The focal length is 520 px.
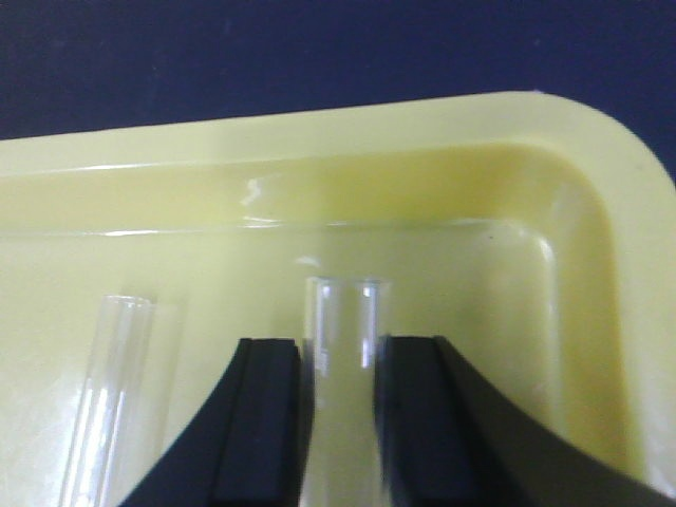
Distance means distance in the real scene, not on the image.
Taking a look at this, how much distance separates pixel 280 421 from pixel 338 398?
0.035 metres

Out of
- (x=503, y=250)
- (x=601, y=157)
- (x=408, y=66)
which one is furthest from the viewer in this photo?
(x=408, y=66)

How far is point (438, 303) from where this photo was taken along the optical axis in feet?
0.495

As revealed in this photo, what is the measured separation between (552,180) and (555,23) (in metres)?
0.068

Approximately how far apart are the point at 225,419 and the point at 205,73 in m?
0.161

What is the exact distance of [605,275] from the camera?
0.393ft

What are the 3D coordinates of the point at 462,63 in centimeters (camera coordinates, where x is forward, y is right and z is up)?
(17.1, 4.1, 5.7)

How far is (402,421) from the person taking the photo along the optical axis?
87 mm

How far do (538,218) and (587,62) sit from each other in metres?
0.055

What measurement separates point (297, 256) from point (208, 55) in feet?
0.322

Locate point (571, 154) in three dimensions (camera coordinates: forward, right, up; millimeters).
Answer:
(120, 54, 19)

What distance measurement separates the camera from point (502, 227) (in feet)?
0.480

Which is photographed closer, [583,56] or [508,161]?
[508,161]

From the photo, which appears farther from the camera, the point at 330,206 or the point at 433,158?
the point at 330,206

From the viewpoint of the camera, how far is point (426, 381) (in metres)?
0.097

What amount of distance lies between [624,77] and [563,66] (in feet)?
0.057

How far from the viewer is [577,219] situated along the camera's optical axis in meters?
0.130

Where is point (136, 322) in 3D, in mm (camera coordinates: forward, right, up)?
(184, -70, -30)

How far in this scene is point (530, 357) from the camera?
13.9 cm

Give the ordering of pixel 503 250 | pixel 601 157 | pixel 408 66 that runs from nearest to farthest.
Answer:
1. pixel 601 157
2. pixel 503 250
3. pixel 408 66

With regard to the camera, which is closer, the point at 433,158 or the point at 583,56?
the point at 433,158

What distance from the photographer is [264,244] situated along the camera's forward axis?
0.570ft

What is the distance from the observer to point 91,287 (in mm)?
194
